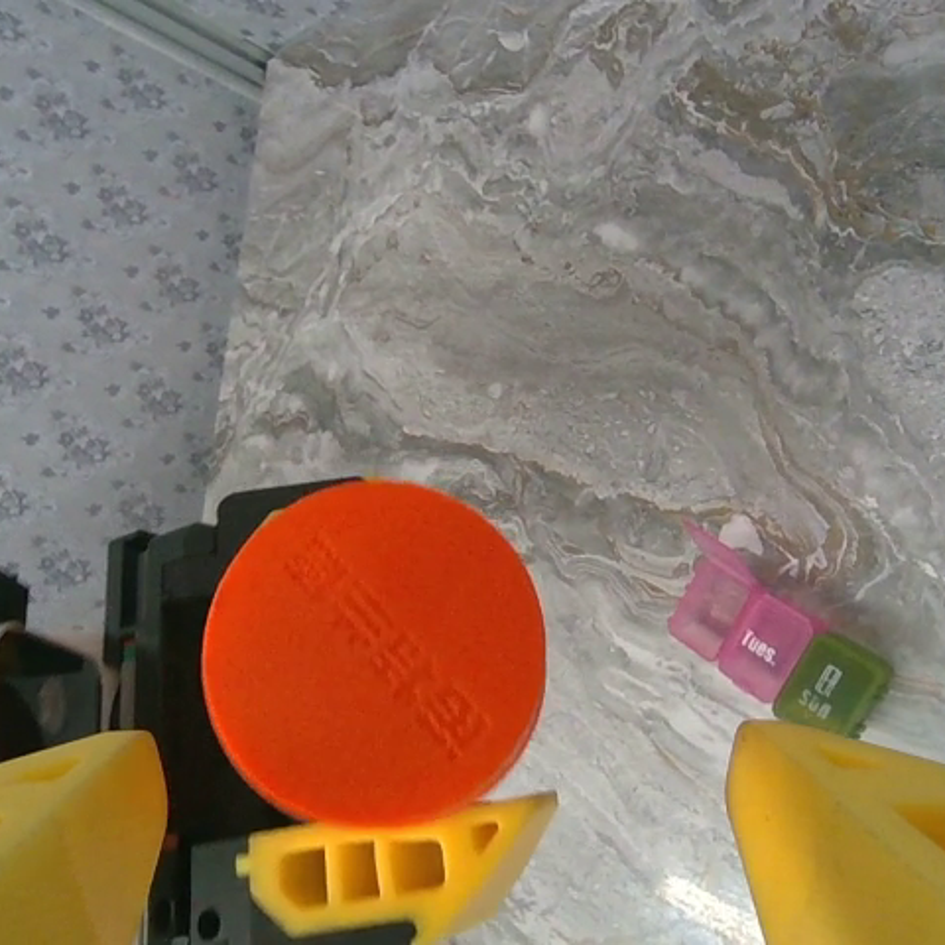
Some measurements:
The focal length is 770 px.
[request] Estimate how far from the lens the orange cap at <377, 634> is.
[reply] 10.9 centimeters, roughly.
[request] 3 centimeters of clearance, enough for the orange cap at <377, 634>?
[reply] no
